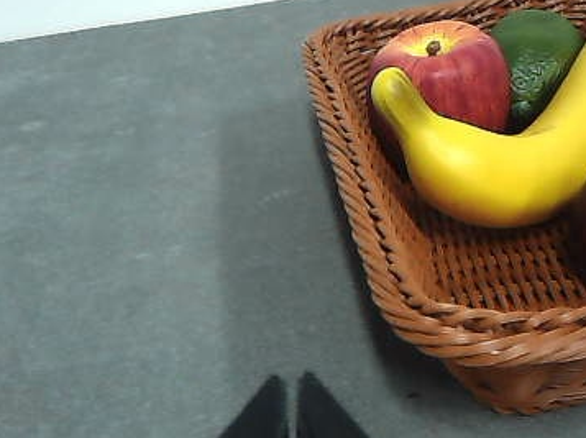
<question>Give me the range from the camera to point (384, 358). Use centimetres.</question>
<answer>29.2 cm.</answer>
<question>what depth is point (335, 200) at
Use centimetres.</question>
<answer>39.5 cm.</answer>
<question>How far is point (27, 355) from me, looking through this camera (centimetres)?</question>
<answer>32.1 cm.</answer>
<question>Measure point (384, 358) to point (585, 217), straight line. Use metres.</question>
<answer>0.094 m.</answer>
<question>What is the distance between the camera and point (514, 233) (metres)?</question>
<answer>0.333 m.</answer>
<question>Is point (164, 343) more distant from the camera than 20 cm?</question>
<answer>Yes.</answer>
